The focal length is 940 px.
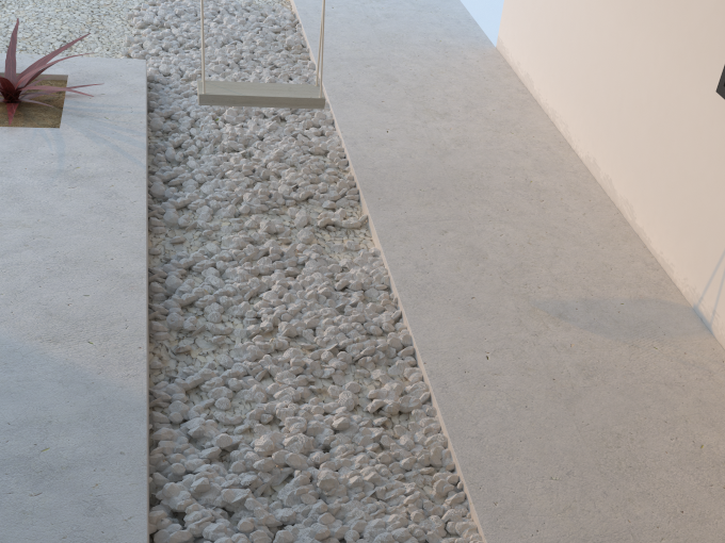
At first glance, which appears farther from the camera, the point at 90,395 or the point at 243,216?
the point at 243,216

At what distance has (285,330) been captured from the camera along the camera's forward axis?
306 centimetres

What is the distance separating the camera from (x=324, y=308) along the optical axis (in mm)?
3183

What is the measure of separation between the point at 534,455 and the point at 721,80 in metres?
1.37

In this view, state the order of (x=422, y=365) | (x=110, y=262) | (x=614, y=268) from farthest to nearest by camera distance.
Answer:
(x=614, y=268) > (x=110, y=262) > (x=422, y=365)

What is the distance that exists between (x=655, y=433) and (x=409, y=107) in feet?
7.81

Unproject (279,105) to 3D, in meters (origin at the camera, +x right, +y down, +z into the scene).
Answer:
(-0.30, -0.61, 3.64)

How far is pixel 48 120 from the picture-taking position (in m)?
4.05

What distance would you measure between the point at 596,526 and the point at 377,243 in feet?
4.96

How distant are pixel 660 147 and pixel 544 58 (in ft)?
4.35

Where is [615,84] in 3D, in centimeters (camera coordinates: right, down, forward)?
(107, -78, 401)

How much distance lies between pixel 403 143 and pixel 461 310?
4.28 ft

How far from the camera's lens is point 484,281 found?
3389mm

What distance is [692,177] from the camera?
3394 millimetres

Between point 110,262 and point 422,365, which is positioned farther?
point 110,262

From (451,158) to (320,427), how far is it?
1888 mm

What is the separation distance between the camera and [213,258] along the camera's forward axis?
3.39 metres

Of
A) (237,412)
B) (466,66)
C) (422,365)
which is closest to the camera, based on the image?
(237,412)

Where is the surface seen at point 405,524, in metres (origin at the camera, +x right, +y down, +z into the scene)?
(0.11, 0.66, 2.39)

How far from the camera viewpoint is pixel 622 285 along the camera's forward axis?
3454 millimetres

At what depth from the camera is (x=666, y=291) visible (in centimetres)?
345

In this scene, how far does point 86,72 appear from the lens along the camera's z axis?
4443mm

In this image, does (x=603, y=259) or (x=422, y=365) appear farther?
(x=603, y=259)
